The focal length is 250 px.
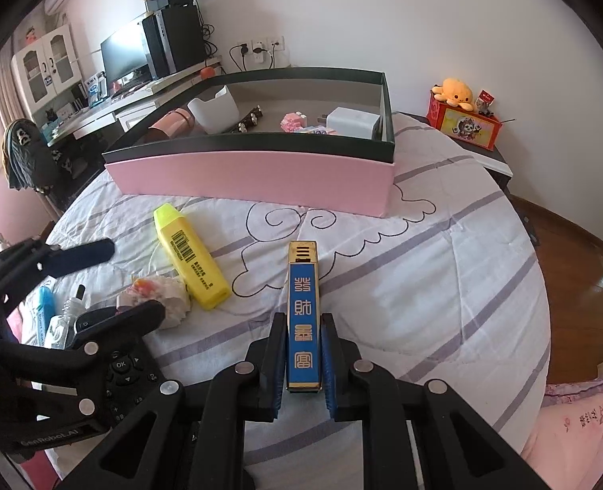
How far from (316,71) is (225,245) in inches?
11.25

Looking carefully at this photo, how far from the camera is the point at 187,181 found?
0.625 feet

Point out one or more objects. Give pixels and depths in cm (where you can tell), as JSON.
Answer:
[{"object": "orange plush", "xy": [454, 92], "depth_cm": 73.4}, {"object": "blue highlighter", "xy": [43, 306]}, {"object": "clear dropper bottle", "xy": [65, 318]}]

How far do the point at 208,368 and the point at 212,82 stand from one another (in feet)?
1.333

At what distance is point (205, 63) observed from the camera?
0.939m

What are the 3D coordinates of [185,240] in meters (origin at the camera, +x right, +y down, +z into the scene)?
(-0.078, -0.004, 0.154)

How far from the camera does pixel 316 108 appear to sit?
0.302 m

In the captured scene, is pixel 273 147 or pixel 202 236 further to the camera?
pixel 202 236

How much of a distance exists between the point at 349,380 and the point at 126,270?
0.177 metres

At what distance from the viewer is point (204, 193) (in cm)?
19.7

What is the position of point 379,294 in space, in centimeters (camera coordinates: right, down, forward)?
(4.4, 2.8, 13.2)

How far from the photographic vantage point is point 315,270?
125mm

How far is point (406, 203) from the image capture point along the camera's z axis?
17.7 cm

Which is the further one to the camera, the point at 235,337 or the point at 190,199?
the point at 190,199

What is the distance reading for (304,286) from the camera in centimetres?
11.9

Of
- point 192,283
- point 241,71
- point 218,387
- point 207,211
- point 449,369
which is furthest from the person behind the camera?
point 241,71

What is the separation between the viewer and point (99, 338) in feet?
0.245

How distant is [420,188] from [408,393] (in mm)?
170
